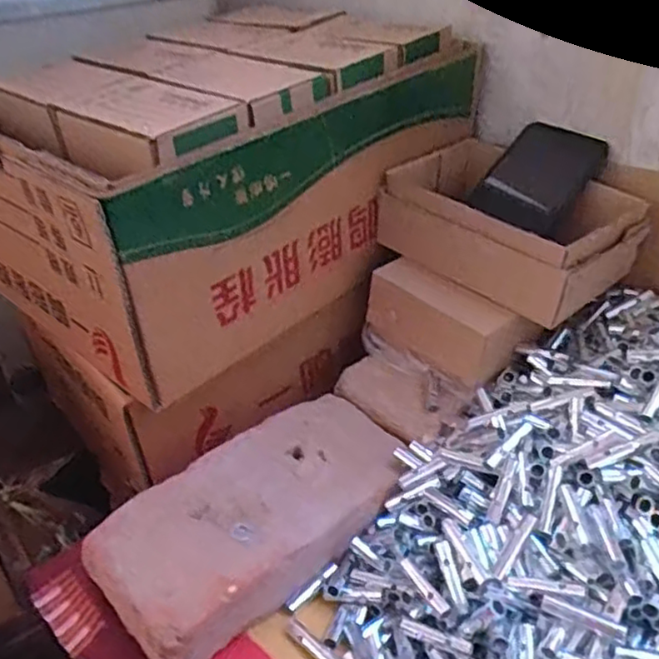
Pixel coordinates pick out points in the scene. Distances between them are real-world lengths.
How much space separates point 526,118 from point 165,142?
1.174ft

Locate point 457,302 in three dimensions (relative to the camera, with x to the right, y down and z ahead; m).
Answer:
(0.103, -0.021, 0.528)

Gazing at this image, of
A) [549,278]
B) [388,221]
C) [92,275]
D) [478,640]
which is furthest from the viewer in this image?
[388,221]

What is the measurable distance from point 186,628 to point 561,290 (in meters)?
0.34

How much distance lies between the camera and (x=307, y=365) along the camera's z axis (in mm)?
615

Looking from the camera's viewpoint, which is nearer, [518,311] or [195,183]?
[195,183]

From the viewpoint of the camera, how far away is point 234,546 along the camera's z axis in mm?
414

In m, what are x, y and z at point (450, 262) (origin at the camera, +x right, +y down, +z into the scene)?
(0.100, -0.055, 0.550)

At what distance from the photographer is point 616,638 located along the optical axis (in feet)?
1.15

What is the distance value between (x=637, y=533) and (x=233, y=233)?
32.4 cm

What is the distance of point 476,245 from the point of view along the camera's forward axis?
1.691 feet

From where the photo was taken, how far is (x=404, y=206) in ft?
1.81

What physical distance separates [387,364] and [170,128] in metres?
0.27

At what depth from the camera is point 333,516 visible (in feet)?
1.44

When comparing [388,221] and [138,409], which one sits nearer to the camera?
[138,409]

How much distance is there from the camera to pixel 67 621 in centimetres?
44.3

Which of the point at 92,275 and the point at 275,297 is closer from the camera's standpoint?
the point at 92,275

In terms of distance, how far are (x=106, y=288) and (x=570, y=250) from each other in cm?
32.1

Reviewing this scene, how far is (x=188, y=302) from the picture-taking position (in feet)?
1.51

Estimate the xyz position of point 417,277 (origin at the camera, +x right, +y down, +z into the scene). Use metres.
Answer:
(0.074, -0.044, 0.551)

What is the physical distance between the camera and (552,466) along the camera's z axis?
420 mm

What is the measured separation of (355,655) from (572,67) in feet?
1.60

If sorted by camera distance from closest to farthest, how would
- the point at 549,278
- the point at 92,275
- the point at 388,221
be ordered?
the point at 92,275, the point at 549,278, the point at 388,221
